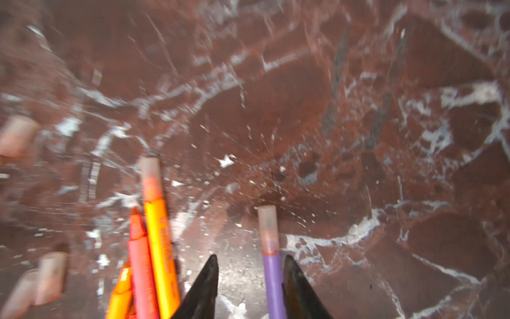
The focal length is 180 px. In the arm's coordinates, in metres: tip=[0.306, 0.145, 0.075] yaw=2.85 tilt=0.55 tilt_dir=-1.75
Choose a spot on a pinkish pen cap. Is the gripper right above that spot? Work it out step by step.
Pinkish pen cap: at (52, 261)
Going straight down, the gripper lands at: (251, 227)
Gap right in the picture: about -0.177 m
Gap up in the picture: about -0.027 m
Picture right, in the arm's axes = (cos(yaw), sin(yaw)) = (cos(2.85), sin(2.85)) = (-0.958, 0.287)
Picture up, in the arm's axes = (-sin(yaw), cos(yaw)) = (-0.287, -0.958)
Move = gap right * picture right + gap up * picture up = -0.177 * (-0.958, 0.287) + (-0.027) * (-0.287, -0.958) = (0.177, -0.025) m
Goal = tip + move = (0.306, 0.145) + (0.177, -0.025) = (0.483, 0.120) m
Length of the move = sqrt(0.177^2 + (-0.025)^2) = 0.179 m
Lined up (within 0.02 m)? 0.179 >= 0.02, so no
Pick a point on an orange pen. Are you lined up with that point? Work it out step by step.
Orange pen: at (158, 229)
Going straight down, the gripper lands at: (251, 227)
Gap right in the picture: about -0.079 m
Gap up in the picture: about 0.000 m
Picture right, in the arm's axes = (cos(yaw), sin(yaw)) = (cos(2.85), sin(2.85)) = (-0.958, 0.287)
Picture up, in the arm's axes = (-sin(yaw), cos(yaw)) = (-0.287, -0.958)
Move = gap right * picture right + gap up * picture up = -0.079 * (-0.958, 0.287) + 0.000 * (-0.287, -0.958) = (0.076, -0.023) m
Goal = tip + move = (0.306, 0.145) + (0.076, -0.023) = (0.382, 0.122) m
Length of the move = sqrt(0.076^2 + (-0.023)^2) = 0.079 m
Lined up (within 0.02 m)? 0.079 >= 0.02, so no
